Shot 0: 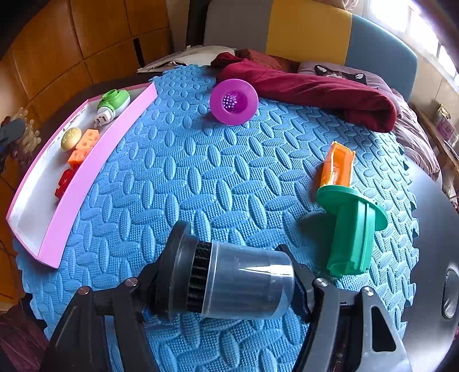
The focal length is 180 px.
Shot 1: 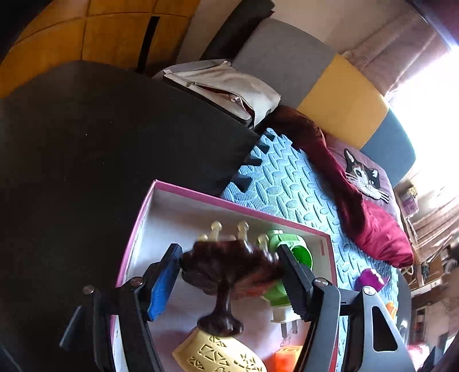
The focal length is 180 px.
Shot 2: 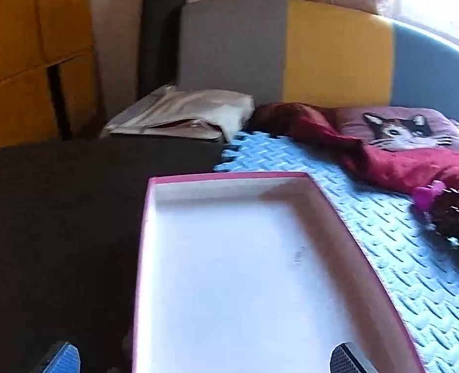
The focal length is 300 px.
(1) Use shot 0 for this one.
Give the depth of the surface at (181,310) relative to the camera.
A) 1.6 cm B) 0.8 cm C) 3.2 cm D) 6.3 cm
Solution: D) 6.3 cm
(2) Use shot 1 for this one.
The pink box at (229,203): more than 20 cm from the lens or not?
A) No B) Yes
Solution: A) No
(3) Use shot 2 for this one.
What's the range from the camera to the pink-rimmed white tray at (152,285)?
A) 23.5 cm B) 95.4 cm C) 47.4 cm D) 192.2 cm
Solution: A) 23.5 cm
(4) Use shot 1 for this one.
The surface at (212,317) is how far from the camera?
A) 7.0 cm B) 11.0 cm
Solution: A) 7.0 cm
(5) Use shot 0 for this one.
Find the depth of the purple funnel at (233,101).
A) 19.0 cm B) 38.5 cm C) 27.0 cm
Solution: A) 19.0 cm
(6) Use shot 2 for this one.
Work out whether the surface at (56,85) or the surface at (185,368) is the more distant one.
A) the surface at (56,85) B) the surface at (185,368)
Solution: A) the surface at (56,85)
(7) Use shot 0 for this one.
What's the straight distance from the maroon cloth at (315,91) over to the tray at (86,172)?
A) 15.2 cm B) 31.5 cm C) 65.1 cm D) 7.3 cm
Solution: B) 31.5 cm
